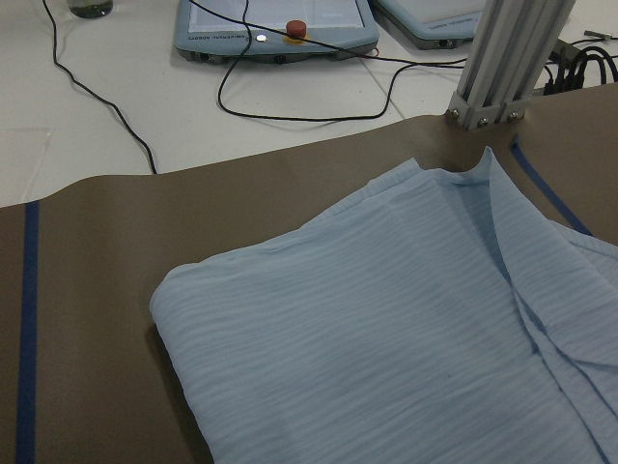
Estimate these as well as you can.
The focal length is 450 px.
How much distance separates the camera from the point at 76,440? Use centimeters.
24.3 cm
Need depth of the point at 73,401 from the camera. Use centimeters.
25.5 cm
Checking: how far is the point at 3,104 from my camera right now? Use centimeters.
58.4 cm
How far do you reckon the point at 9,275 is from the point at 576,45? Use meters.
0.836 m
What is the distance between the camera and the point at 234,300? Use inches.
11.8 in
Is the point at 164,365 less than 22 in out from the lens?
Yes
